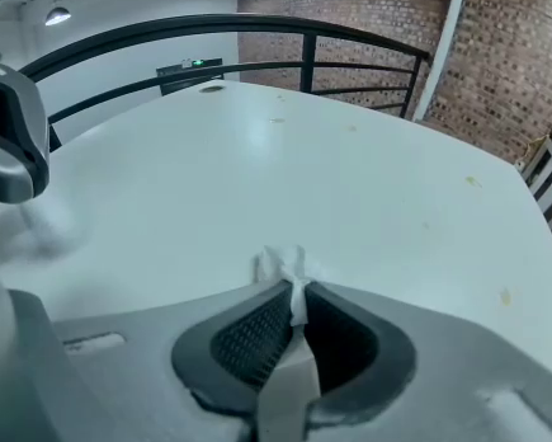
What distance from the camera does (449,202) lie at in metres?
0.155

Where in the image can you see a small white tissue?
(282, 269)

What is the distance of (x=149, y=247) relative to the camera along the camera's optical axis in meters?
0.136

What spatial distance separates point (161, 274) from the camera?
0.404 ft

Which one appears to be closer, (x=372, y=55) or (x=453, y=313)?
(x=453, y=313)

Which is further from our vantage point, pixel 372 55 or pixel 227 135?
pixel 372 55

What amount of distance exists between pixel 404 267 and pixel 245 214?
0.126 metres

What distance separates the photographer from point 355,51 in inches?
69.88

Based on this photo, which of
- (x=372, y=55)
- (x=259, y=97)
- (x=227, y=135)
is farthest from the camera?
(x=372, y=55)

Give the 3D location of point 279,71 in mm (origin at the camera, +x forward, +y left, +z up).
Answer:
(3315, -3, 3128)

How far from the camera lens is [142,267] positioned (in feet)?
0.412

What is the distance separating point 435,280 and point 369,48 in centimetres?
280.4

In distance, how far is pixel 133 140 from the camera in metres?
0.245

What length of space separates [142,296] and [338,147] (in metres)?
0.239

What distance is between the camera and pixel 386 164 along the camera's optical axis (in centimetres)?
19.6

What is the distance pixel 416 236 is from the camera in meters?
0.134

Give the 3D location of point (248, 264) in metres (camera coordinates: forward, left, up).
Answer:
(0.128, 0.018, -0.029)

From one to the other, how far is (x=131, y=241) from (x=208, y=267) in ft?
0.235
